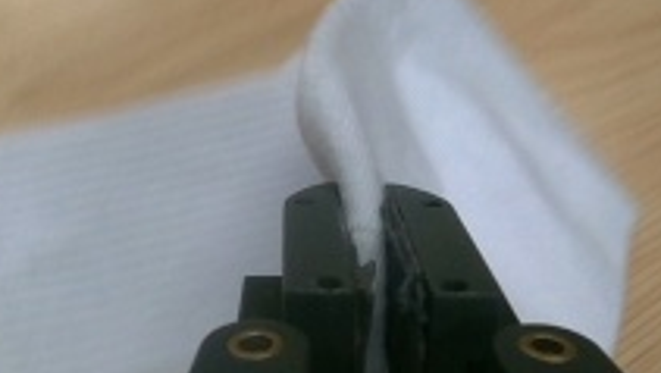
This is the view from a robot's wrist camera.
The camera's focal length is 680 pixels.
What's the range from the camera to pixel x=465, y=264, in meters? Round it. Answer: 0.09
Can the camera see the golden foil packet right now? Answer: no
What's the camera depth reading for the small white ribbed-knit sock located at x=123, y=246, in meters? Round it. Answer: 0.16
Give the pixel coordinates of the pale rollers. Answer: not in the image
